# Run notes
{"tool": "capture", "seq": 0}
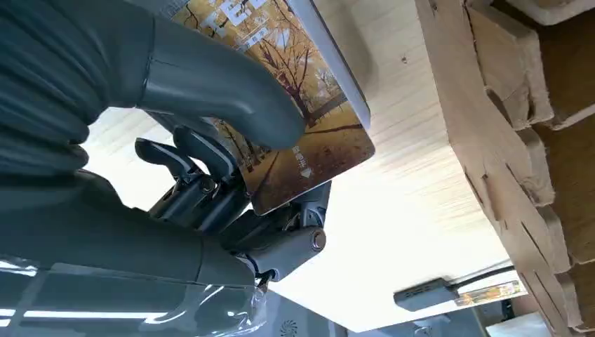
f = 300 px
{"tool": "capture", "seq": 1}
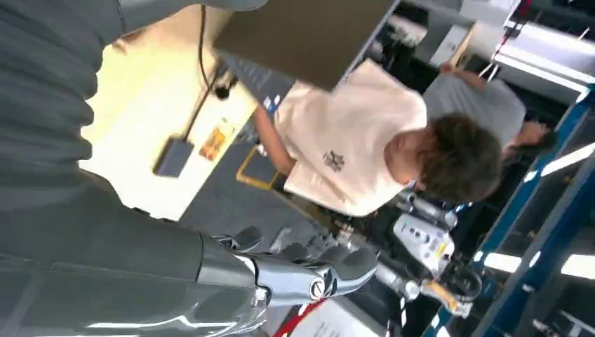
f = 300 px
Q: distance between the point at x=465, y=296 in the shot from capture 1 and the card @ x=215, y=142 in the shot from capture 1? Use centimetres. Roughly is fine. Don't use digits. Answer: One hundred ninety centimetres.
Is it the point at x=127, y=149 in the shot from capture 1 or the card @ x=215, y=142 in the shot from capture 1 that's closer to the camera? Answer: The point at x=127, y=149 in the shot from capture 1.
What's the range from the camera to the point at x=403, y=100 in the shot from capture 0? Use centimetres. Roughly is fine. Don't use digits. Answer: Nineteen centimetres.
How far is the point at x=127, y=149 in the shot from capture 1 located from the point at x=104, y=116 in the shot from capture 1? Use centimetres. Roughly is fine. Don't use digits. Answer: Eight centimetres.
